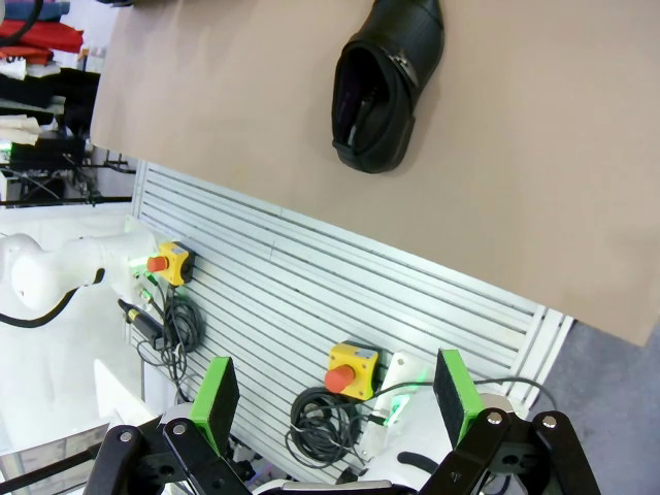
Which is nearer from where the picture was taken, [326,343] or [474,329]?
[474,329]

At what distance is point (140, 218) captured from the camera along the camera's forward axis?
3.096 feet

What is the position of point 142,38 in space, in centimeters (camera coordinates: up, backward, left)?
(48.6, -67.4, 42.2)

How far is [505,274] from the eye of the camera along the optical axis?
1.269 ft

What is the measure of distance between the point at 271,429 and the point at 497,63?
81.2 cm

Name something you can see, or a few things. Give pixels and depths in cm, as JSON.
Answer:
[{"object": "table", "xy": [536, 155], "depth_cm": 35.3}]

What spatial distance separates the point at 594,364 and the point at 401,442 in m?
1.077

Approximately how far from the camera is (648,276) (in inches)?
11.84

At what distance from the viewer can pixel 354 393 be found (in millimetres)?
587

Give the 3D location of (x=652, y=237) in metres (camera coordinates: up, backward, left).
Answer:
(0.018, -0.294, -0.344)

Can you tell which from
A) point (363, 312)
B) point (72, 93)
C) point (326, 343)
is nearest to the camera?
point (363, 312)

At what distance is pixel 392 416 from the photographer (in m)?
0.562

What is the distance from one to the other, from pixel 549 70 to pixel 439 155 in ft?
0.542

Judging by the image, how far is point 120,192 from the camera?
236.7 centimetres

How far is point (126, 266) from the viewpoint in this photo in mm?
815

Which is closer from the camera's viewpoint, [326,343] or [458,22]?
[458,22]

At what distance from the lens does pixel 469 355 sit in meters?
0.547

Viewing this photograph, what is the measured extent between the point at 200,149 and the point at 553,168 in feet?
1.748
